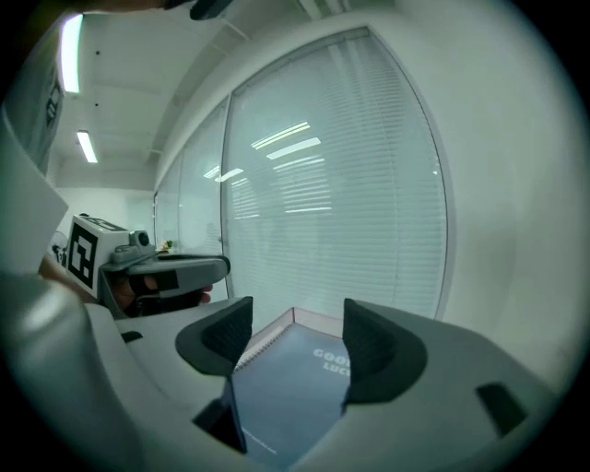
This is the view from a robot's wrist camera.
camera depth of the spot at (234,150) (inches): 30
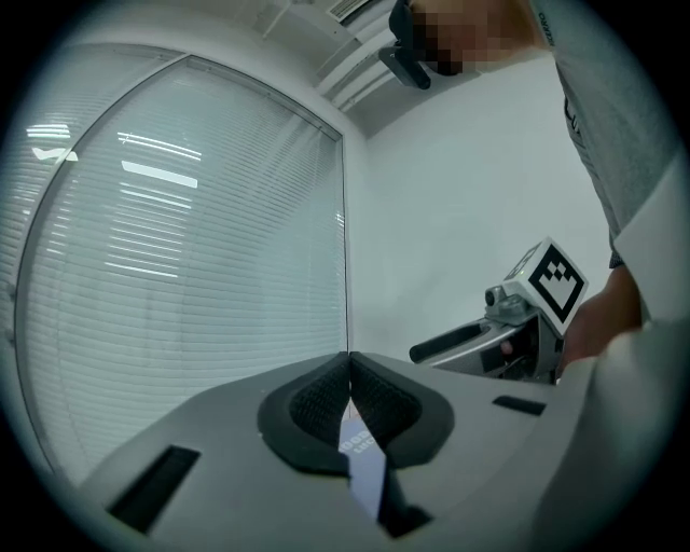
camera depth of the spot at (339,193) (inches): 30
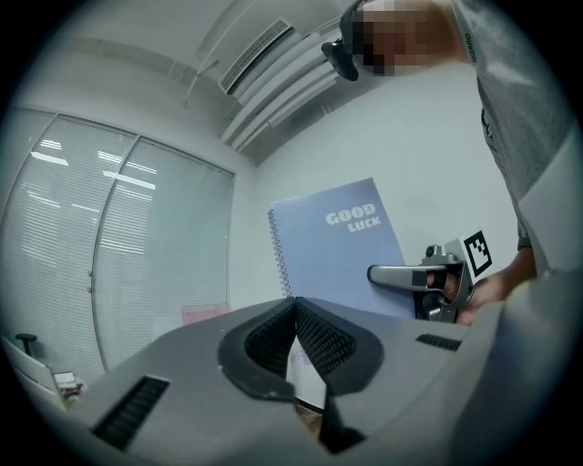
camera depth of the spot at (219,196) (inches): 50
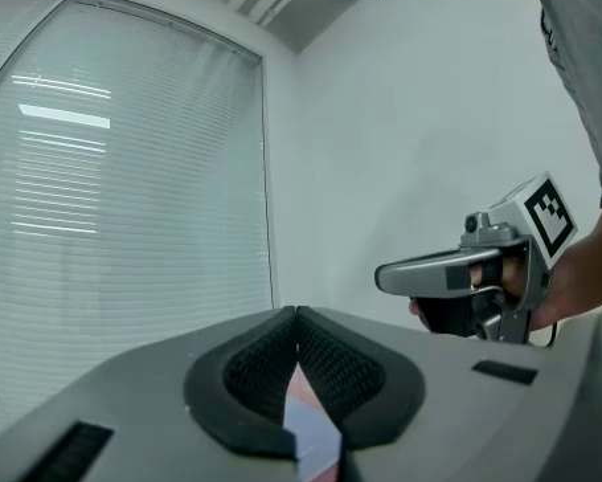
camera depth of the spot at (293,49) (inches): 40
